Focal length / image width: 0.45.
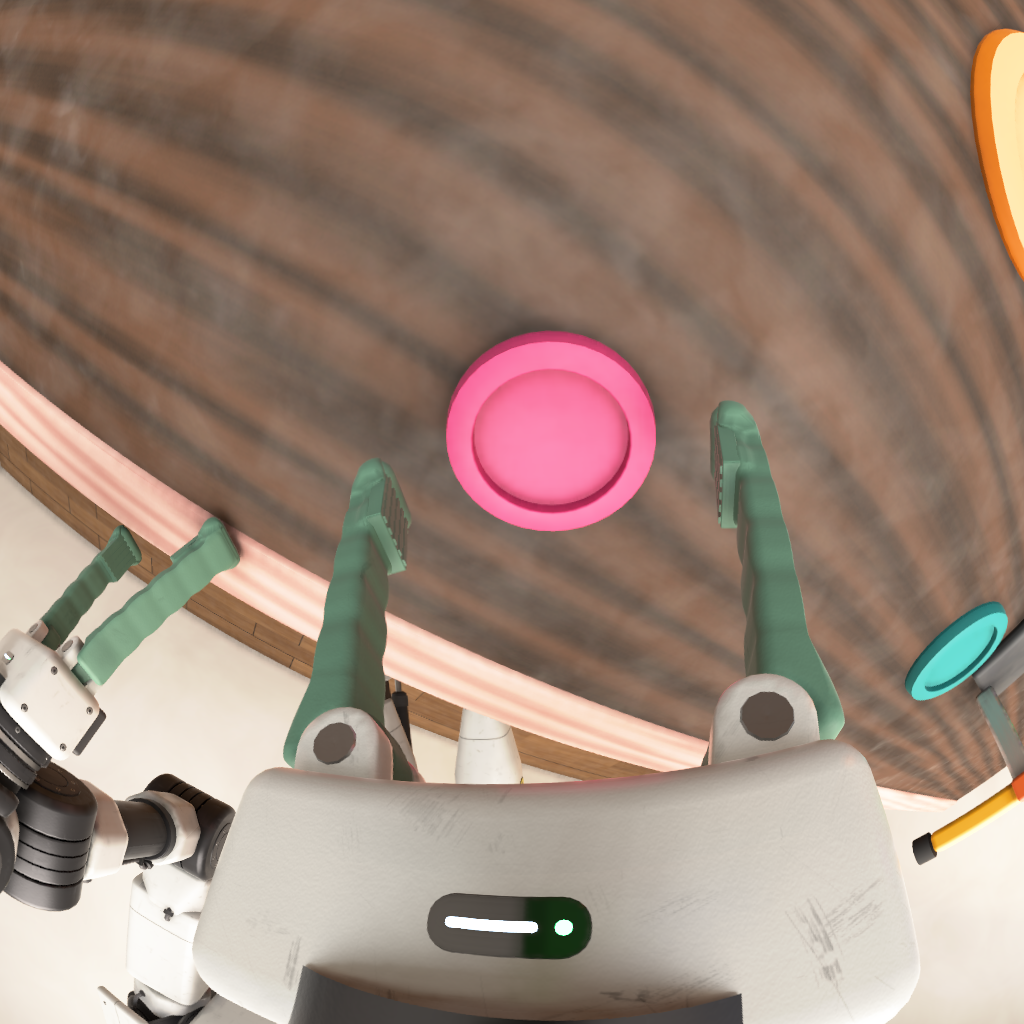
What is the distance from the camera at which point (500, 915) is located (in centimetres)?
3.8

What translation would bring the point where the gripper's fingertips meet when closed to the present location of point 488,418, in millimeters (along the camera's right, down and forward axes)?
(-26, -23, 24)

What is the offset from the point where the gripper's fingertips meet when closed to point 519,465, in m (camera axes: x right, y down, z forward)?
(-0.012, -0.003, 0.037)

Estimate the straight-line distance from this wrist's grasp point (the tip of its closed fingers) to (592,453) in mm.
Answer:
38

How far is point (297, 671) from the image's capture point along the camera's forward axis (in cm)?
166.3

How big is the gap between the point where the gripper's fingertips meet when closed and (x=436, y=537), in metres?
0.097

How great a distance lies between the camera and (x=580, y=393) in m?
0.190

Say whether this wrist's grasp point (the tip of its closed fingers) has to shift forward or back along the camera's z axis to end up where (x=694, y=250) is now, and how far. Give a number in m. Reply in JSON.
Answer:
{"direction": "back", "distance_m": 0.018}

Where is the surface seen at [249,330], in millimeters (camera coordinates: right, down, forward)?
(-127, -88, 186)

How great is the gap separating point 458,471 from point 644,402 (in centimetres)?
8.8

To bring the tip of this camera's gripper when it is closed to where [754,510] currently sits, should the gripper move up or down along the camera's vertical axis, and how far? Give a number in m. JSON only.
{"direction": "down", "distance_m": 0.018}

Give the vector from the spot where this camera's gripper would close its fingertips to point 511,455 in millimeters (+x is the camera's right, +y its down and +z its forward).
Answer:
(-16, -7, 34)

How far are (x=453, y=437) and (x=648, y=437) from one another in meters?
0.085

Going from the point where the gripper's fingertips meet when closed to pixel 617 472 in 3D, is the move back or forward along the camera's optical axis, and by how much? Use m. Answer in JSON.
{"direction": "forward", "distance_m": 0.033}

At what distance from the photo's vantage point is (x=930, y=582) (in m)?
0.245

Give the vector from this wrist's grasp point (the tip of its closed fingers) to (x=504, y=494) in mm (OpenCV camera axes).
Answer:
(-19, 10, 42)

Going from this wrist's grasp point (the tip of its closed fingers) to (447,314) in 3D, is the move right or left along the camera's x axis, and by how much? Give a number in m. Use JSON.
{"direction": "left", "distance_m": 0.042}

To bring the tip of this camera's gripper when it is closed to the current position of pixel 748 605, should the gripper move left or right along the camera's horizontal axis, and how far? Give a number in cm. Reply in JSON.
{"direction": "right", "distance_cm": 4.2}

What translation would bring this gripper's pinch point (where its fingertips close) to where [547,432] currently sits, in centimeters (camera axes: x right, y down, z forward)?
(0.0, -1.7, 2.6)

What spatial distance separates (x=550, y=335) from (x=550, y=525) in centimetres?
8.9
